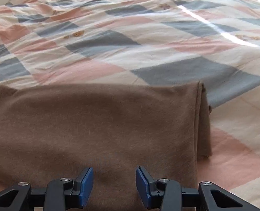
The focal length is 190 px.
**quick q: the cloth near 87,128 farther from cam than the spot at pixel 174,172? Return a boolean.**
true

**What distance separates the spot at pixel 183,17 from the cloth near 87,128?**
520 millimetres

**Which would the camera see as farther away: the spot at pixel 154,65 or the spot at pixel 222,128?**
the spot at pixel 154,65

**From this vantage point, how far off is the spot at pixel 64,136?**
221 millimetres

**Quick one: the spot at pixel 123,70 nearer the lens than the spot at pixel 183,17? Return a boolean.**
true

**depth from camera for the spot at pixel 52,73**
413 millimetres

